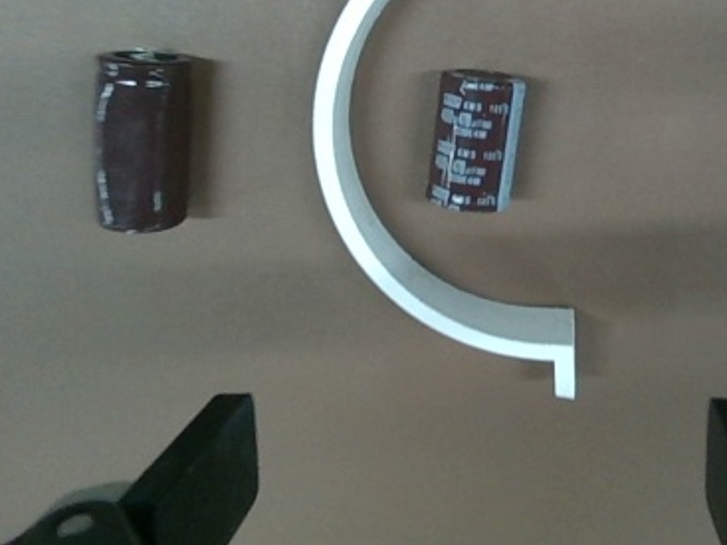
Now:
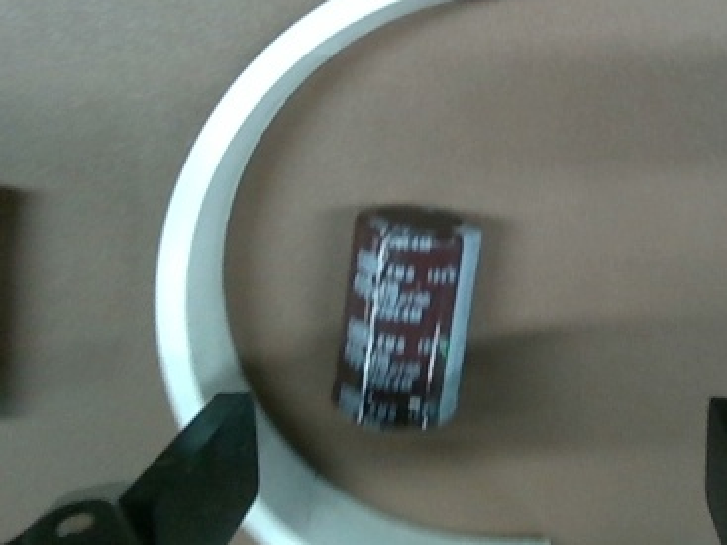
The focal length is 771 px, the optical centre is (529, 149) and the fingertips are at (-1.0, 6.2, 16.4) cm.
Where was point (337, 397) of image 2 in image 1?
[431, 191]
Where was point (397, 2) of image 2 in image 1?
out of view
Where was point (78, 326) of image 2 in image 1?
[254, 154]
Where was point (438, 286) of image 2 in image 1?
[497, 116]
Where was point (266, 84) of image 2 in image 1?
out of view
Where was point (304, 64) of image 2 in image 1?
out of view
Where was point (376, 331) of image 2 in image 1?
[456, 146]
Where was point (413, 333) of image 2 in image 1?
[480, 147]
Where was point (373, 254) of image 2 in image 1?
[454, 94]
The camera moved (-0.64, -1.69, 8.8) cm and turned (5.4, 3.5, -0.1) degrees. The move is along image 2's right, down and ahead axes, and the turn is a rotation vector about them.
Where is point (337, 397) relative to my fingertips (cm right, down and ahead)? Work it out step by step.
In image 1: (431, 191)
Lens distortion: small
Corrected for the turn = (431, 191) rotated by (-5.4, -3.5, 0.1) degrees = (381, 265)
Parallax in y = 265 − 397 = -132 px
Pixels from centre = 265 − 149 = 116 px
Depth = (focal length × move down − pixels from centre × move ahead) ÷ parallax = (771 × (-1.69) − 116 × 8.8) ÷ (-132) = (-1302.99 − 1020.8) ÷ (-132) = -2323.79 ÷ (-132) = 17.6 cm
Right of the camera = (x − centre x) × depth ÷ focal length = (337 − 529) × 17.6 ÷ 771 = -4.4 cm
Down from the camera = (y − centre y) × depth ÷ focal length = (397 − 149) × 17.6 ÷ 771 = 5.7 cm
From the fingertips = (right, down, depth) − fingertips = (-4.4, 5.7, 17.6) − (-1.0, 6.2, 16.4) = (-3.4, -0.5, 1.2) cm
Would the fingertips close on that exact spot? maybe
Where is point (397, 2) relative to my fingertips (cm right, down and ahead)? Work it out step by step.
In image 1: out of view, so can't triangulate
Depth ≈ 16.6 cm
Right of the camera = (x − centre x) × depth ÷ focal length = (397 − 529) × 16.6 ÷ 771 = -2.8 cm
Down from the camera = (y − centre y) × depth ÷ focal length = (2 − 149) × 16.6 ÷ 771 = -3.2 cm
From the fingertips = (right, down, depth) − fingertips = (-2.8, -3.2, 16.6) − (-1.0, 6.2, 16.4) = (-1.8, -9.4, 0.2) cm
Would the fingertips close on that exact spot? no
